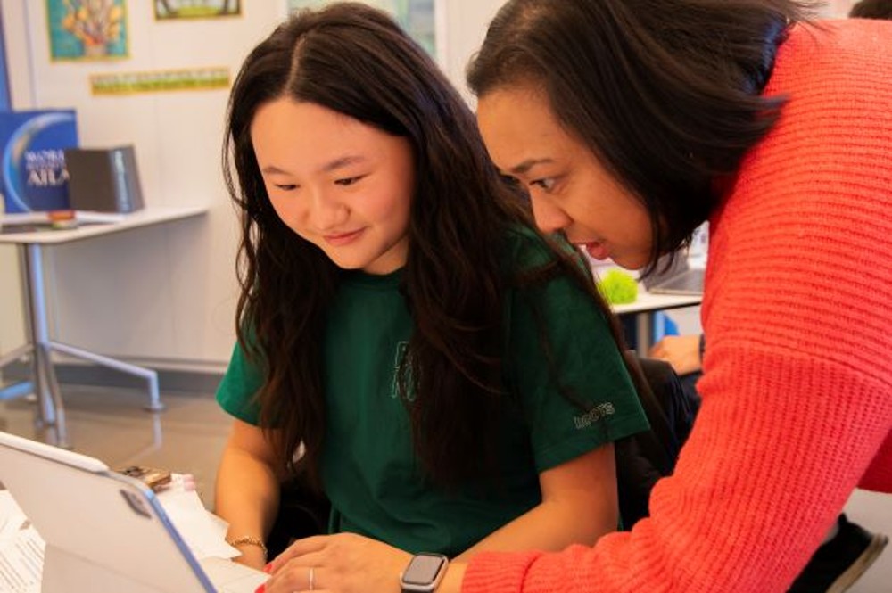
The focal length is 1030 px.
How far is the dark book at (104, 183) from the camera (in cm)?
401.2
